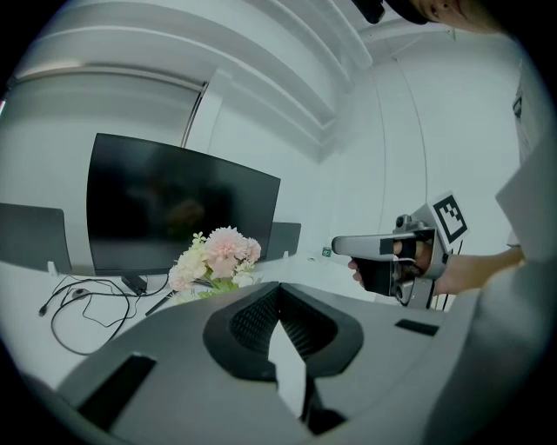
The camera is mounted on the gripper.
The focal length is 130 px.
What's the distance from my viewpoint to the spot at pixel (359, 129), in m? Leave out the unit.
0.866
I'd like the distance from the camera to the spot at pixel (380, 233). [m] Leave out the unit.
0.773
Let me know the depth of the spot at pixel (326, 122). [m] Leave out the unit.
1.041
From the camera, how far is the spot at pixel (367, 224), in m? Leave out the unit.
0.842
For this image, determine the depth of the spot at pixel (372, 183). [m] Leave out the unit.
0.822
